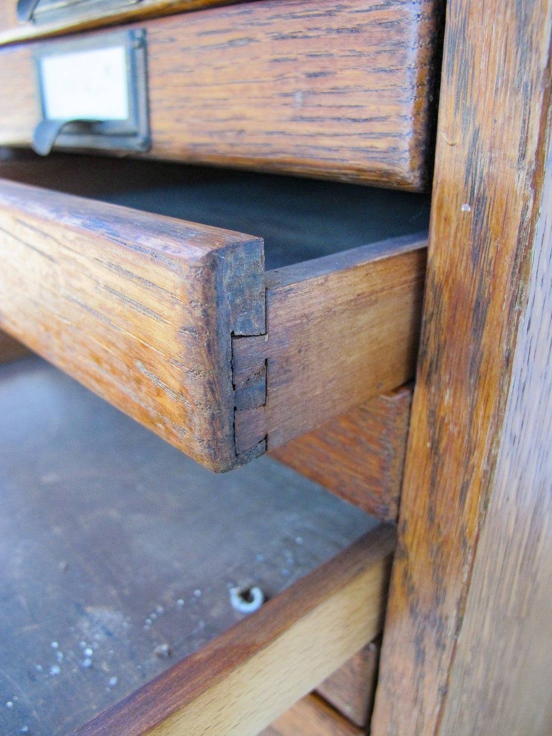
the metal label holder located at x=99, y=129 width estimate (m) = 0.069
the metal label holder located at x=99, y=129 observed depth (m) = 0.475
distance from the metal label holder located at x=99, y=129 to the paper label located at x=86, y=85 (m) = 0.023
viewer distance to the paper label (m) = 0.474
